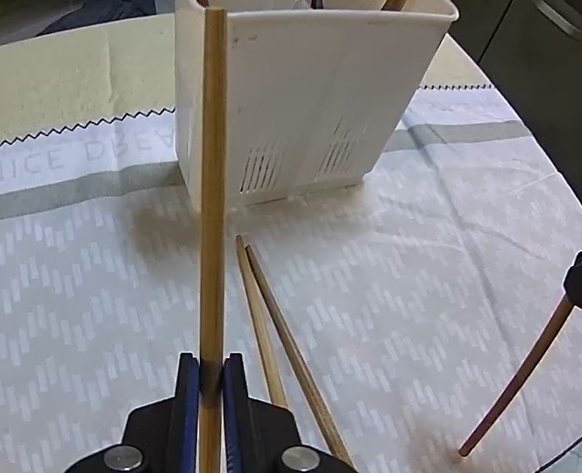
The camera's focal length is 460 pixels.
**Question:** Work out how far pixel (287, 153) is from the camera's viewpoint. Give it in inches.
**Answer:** Approx. 10.9 inches.

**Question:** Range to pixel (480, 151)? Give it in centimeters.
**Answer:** Approx. 40.9 centimeters.

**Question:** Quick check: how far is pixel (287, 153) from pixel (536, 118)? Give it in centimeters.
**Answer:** Approx. 78.3 centimeters.

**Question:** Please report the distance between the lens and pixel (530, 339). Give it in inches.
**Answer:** Approx. 12.4 inches.

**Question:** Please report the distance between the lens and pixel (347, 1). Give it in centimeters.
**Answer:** Approx. 24.9 centimeters.

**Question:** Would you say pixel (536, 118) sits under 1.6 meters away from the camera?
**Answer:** Yes.

